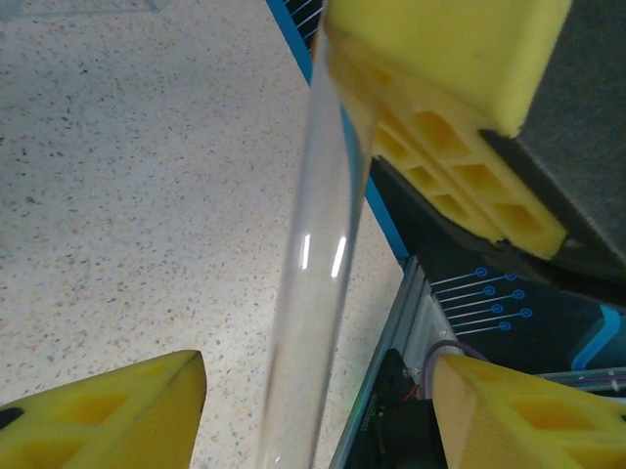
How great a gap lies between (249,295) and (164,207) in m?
0.096

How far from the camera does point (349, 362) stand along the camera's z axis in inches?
15.42

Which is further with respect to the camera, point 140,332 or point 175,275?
point 175,275

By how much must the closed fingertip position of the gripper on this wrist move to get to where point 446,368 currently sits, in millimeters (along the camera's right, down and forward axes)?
(28, -4, -9)

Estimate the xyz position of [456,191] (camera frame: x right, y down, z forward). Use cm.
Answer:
(3.1, -0.9, 8.3)

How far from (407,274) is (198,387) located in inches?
21.07

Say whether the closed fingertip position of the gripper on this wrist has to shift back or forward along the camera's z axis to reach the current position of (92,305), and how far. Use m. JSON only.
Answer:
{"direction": "forward", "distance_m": 0.117}

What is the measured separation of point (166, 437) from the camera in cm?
7.2

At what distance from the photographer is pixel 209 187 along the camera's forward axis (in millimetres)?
309

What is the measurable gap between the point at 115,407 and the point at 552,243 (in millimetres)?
85

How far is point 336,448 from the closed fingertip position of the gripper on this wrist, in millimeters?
290

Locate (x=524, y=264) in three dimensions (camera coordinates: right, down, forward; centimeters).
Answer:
(5.1, 0.7, 9.1)

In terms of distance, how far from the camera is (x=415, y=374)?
0.493 metres

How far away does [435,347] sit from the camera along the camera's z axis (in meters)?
0.588

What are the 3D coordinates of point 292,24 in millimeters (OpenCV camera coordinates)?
(-29, -303, 547)

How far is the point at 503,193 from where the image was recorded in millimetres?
68

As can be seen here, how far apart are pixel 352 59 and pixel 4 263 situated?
200 mm

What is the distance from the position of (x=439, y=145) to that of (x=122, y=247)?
217 millimetres

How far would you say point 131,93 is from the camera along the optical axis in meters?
0.274

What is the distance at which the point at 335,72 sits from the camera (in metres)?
0.074

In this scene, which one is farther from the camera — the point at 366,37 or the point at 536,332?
the point at 536,332

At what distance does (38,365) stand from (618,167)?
9.04 inches

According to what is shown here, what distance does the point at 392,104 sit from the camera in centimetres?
7.1

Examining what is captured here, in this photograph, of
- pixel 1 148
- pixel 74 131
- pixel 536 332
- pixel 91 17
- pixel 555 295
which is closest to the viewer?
pixel 1 148

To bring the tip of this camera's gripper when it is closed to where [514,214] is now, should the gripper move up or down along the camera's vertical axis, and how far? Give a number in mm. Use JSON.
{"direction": "up", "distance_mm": 38}

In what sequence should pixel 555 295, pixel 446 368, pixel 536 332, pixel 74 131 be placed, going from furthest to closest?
pixel 536 332 > pixel 555 295 > pixel 74 131 > pixel 446 368

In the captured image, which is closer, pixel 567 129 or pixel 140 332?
pixel 567 129
